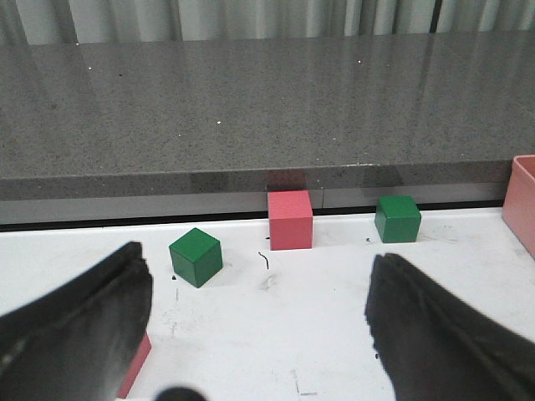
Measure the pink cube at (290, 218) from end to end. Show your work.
Actual span ≈ 8.1 cm
Edges: (289, 192), (292, 248)
Apparent span = √((292 - 289)² + (248 - 192)²) = 56 px
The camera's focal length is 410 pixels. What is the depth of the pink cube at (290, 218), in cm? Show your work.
Depth = focal length × actual span / apparent span = 410 × 8.1 / 56 = 59.3 cm
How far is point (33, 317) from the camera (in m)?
0.072
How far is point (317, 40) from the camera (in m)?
1.078
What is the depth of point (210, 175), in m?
0.587
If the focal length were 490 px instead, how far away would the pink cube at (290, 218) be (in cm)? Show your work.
Depth = focal length × actual span / apparent span = 490 × 8.1 / 56 = 70.9 cm
